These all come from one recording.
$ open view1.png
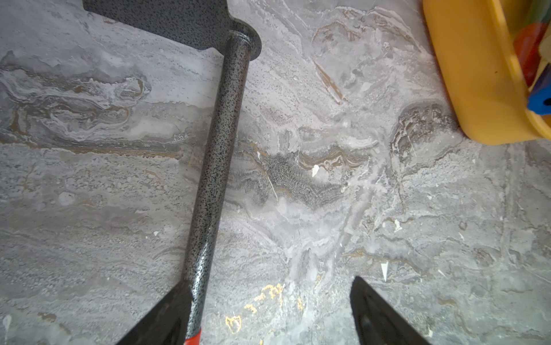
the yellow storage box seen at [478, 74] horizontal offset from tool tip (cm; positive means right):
22.7
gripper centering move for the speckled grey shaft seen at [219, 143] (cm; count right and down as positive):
(-4.1, -4.1)
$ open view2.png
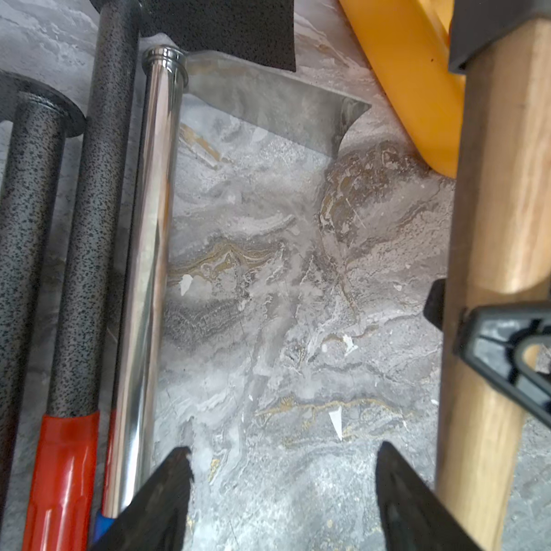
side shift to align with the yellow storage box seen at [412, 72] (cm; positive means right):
9.2
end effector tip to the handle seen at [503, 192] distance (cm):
9.5
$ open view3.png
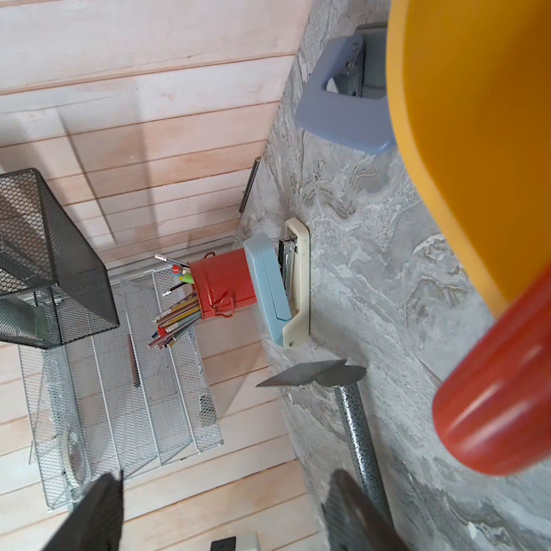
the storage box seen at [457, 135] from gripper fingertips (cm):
12.2
